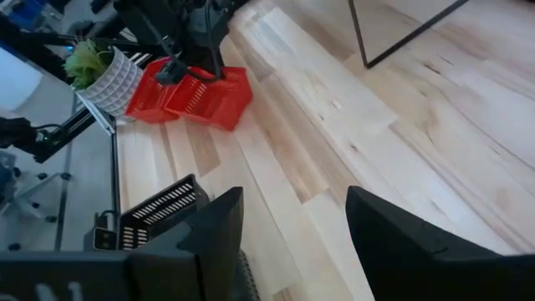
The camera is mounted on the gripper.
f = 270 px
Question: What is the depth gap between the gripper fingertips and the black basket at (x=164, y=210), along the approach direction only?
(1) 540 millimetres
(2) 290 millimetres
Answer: (2) 290 millimetres

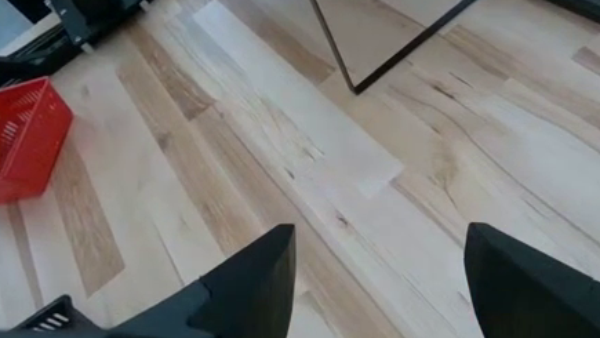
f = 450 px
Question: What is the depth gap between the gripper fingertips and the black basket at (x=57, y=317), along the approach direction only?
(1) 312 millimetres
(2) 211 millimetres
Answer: (2) 211 millimetres

